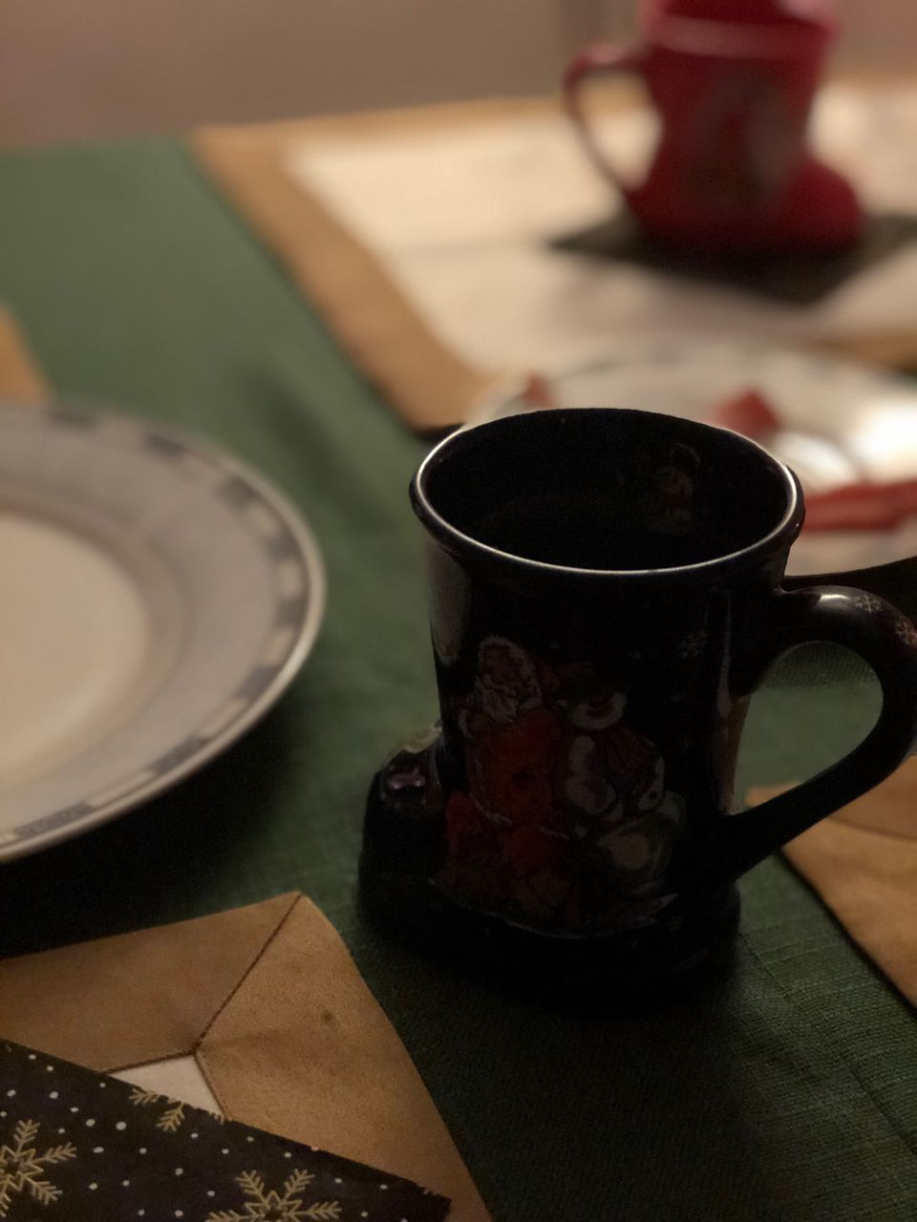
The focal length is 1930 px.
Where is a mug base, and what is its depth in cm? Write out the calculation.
Location: (510, 942)
Edges: (363, 858), (708, 976)
Size in the image = √((708 − 363)² + (976 − 858)²) = 365 px
Real size ≈ 8.3 cm
Distance = focal length × real size ÷ size in the image = 1930 × 8.3 ÷ 365 = 43.9 cm
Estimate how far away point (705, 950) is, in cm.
43.7
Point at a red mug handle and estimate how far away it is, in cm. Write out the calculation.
Location: (573, 100)
Edges: (599, 46), (599, 170)
Size in the image = 170 − 46 = 124 px
Real size ≈ 5.5 cm
Distance = focal length × real size ÷ size in the image = 1930 × 5.5 ÷ 124 = 85.6 cm
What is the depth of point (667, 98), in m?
0.812
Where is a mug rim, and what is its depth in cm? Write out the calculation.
Location: (575, 572)
Edges: (414, 502), (802, 517)
Size in the image = √((802 − 414)² + (517 − 502)²) = 388 px
Real size ≈ 7.9 cm
Distance = focal length × real size ÷ size in the image = 1930 × 7.9 ÷ 388 = 39.3 cm
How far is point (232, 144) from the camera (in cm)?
100.6
